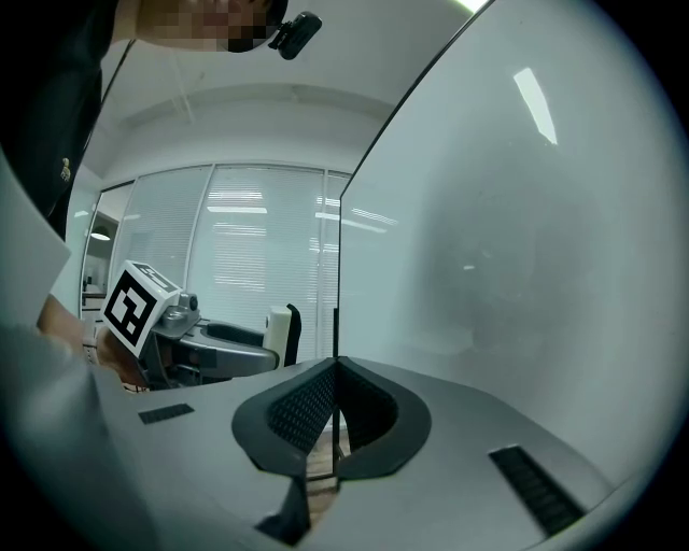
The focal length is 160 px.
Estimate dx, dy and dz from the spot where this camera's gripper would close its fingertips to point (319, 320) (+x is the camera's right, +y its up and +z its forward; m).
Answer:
(-0.177, -0.298, 1.089)

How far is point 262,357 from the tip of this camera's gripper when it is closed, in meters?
0.086

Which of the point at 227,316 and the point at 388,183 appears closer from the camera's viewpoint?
the point at 388,183

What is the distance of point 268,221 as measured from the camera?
1149 millimetres

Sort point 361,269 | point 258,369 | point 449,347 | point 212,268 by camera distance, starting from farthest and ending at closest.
point 212,268, point 361,269, point 449,347, point 258,369

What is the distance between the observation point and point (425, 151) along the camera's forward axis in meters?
0.248

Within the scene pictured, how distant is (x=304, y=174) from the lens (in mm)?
1235

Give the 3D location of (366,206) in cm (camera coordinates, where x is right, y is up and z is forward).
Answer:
(7.5, 22.1, 50.2)

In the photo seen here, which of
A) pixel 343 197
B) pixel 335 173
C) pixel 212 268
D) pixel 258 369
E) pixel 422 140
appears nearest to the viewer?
pixel 258 369

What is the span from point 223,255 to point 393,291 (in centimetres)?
125.1

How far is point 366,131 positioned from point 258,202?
54.75 inches

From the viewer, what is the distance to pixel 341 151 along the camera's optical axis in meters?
1.350

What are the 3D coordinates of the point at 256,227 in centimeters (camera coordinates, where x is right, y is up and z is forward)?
(-66.0, 35.4, 112.6)

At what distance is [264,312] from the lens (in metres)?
1.108

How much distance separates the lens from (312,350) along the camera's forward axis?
116.5 cm

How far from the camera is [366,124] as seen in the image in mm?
1443

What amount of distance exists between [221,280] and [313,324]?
0.778 meters

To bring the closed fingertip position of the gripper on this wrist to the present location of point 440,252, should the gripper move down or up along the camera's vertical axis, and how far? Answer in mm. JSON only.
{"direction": "up", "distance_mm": 87}

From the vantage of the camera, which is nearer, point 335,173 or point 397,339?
point 397,339

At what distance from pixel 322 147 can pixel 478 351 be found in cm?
177.3

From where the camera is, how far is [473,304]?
173 mm

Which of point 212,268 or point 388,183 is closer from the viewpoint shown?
point 388,183

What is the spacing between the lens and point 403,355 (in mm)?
294

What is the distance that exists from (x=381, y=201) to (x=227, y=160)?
1526 mm

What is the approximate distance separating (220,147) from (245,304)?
1.493m

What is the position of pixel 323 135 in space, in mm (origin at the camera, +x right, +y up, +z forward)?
(-199, 1388, 1320)

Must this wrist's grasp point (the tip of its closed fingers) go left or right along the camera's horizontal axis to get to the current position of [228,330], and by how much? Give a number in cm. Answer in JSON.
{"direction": "left", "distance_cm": 15.1}
